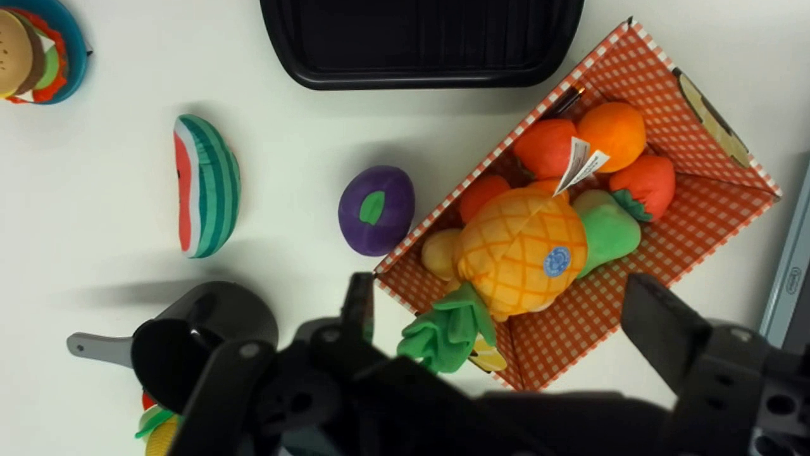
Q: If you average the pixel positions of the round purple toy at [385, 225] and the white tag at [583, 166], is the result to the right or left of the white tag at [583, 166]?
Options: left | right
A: left
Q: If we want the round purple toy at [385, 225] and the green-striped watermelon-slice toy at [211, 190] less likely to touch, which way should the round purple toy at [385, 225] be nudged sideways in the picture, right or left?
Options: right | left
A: right
